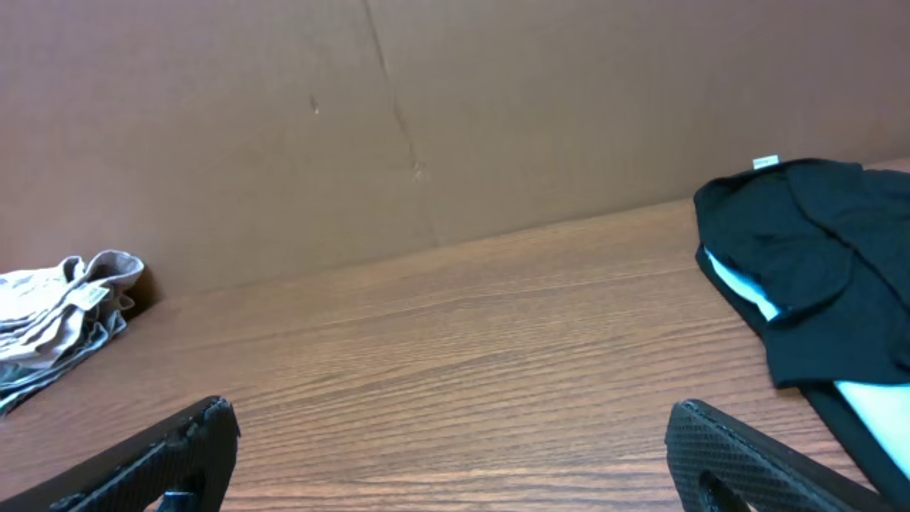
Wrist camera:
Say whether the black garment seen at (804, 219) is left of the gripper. no
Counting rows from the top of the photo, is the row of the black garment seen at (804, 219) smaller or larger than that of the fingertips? smaller
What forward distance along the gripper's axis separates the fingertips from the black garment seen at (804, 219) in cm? 30.2 cm
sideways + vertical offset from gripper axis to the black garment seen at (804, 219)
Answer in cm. right 30.3 cm, down 6.6 cm
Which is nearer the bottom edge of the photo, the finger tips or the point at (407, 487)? the point at (407, 487)
